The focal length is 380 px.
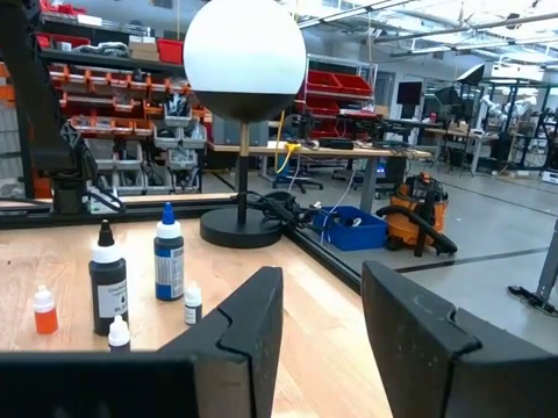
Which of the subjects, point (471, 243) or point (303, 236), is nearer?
point (303, 236)

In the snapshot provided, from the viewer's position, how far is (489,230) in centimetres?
352.2

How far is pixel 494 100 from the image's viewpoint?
5258 mm

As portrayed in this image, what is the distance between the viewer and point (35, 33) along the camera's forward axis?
517 millimetres

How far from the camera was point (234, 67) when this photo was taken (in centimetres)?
56.7

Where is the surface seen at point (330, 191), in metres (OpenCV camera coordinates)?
(0.549, -0.190, 3.984)

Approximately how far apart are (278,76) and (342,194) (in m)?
3.370

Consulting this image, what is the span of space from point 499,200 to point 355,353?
508.0 cm

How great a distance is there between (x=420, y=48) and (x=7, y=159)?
5.097 metres

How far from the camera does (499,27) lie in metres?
5.101

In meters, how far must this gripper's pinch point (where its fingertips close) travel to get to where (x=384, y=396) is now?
0.287

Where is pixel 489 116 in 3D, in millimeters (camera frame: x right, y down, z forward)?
(2961, -1297, 5190)

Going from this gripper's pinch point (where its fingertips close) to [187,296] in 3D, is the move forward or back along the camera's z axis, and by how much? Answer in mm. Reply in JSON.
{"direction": "forward", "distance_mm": 305}

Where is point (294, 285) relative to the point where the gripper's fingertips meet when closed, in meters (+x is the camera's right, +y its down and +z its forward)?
(0.009, 0.089, 0.425)

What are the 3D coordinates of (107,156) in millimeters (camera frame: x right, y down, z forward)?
(-1108, -342, 2452)

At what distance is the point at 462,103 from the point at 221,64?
17.567ft

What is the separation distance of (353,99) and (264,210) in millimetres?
3769

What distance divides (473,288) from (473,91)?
3.831 meters

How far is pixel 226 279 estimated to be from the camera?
0.533 meters

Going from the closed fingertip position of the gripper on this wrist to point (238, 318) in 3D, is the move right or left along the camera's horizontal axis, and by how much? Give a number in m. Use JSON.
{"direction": "left", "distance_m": 0.020}

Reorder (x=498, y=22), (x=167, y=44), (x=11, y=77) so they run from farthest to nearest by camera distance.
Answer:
(x=498, y=22) → (x=167, y=44) → (x=11, y=77)

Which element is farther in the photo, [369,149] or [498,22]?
[498,22]

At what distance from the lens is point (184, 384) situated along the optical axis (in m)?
0.035

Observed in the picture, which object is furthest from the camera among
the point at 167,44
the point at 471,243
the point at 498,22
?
the point at 498,22

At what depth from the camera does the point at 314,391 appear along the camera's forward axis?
1.106 feet

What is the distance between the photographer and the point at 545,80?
5258mm
